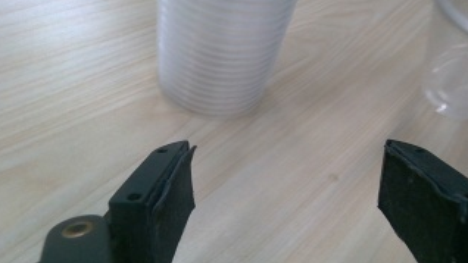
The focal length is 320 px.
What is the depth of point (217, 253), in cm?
15.2
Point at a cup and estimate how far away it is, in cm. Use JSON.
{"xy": [227, 5], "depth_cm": 13.8}
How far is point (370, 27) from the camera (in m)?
0.310
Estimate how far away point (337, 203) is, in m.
0.184
